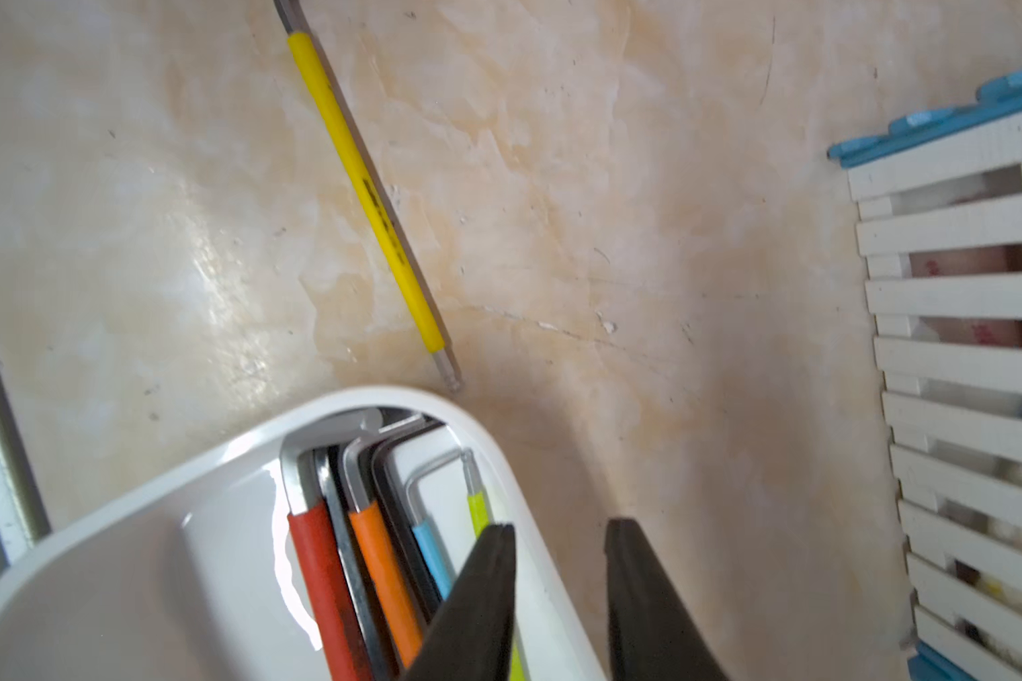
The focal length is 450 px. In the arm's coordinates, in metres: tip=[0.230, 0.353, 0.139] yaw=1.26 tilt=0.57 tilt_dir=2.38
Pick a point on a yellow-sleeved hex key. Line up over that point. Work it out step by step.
Yellow-sleeved hex key: pixel (367, 184)
Spot straight below the gripper: (506, 464)
Gap right in the picture ≈ -0.054 m
Gap up in the picture ≈ 0.103 m
Picture right, in the arm's axes = (cos(yaw), sin(yaw)) = (cos(1.26), sin(1.26)) = (0.306, 0.952)
Picture up, in the arm's axes = (-sin(yaw), cos(yaw)) = (-0.952, 0.306)
Move = gap right × picture right + gap up × picture up = -0.054 × (0.306, 0.952) + 0.103 × (-0.952, 0.306) = (-0.115, -0.020) m
Goal = tip + move = (0.230, 0.353) + (-0.115, -0.020) = (0.115, 0.333) m
Length of the move = √((-0.115)² + (-0.020)²) = 0.117 m
Already lined up (within 0.02 m)? 0.117 ≥ 0.02, so no
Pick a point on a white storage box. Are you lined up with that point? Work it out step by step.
White storage box: pixel (115, 567)
Spot straight below the gripper: (506, 464)
Gap right in the picture ≈ -0.141 m
Gap up in the picture ≈ -0.040 m
Picture right, in the arm's axes = (cos(yaw), sin(yaw)) = (cos(1.26), sin(1.26)) = (0.306, 0.952)
Picture up, in the arm's axes = (-sin(yaw), cos(yaw)) = (-0.952, 0.306)
Move = gap right × picture right + gap up × picture up = -0.141 × (0.306, 0.952) + (-0.040) × (-0.952, 0.306) = (-0.005, -0.146) m
Goal = tip + move = (0.230, 0.353) + (-0.005, -0.146) = (0.225, 0.207) m
Length of the move = √((-0.005)² + (-0.146)²) = 0.146 m
Lined up (within 0.02 m)? 0.146 ≥ 0.02, so no
